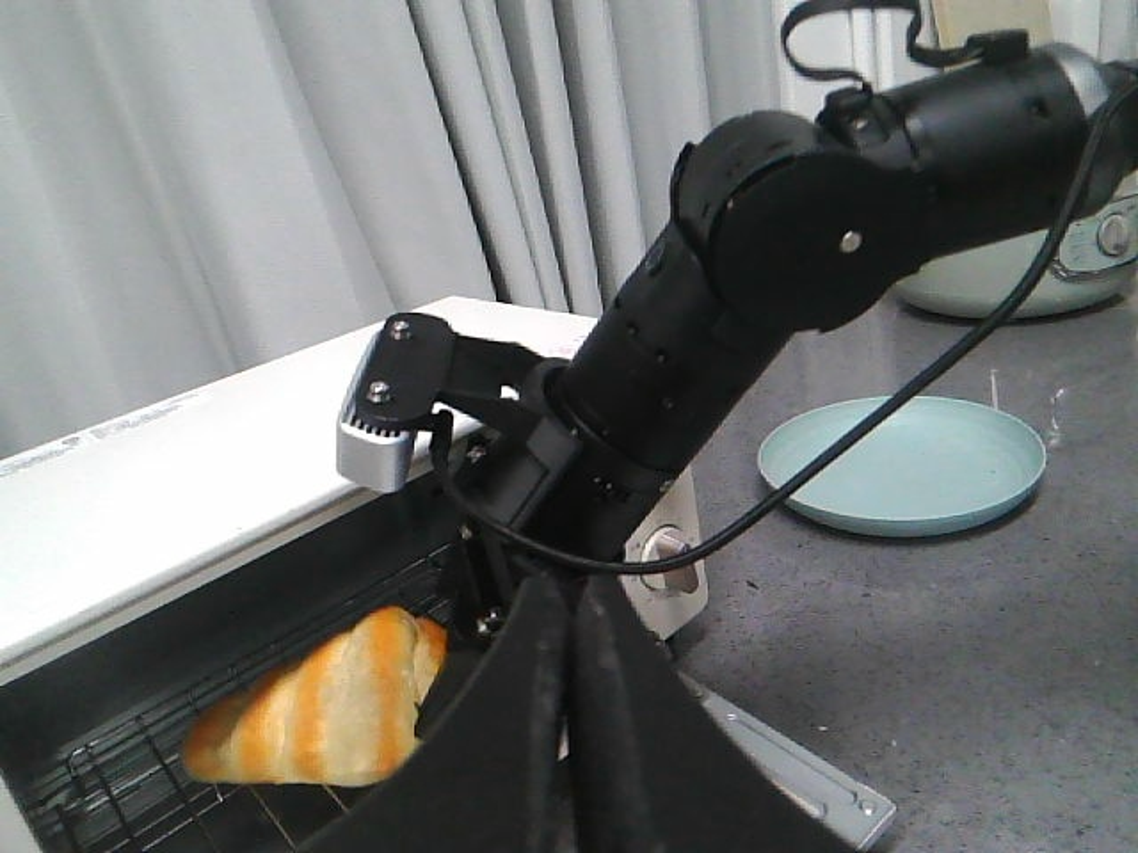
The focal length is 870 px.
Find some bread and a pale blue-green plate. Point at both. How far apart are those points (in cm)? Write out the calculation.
Bread: pixel (326, 718), depth ≈ 36.3 cm
Pale blue-green plate: pixel (946, 466), depth ≈ 62.4 cm
Gap across the image ≈ 37.6 cm
Depth gap = 62.4 − 36.3 = 26.1 cm
Straight-line distance = √(gap across the image² + depth gap²) = √(37.6² + 26.1²) = 45.8 cm
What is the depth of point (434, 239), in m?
0.73
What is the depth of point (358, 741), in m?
0.36
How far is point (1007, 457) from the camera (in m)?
0.62
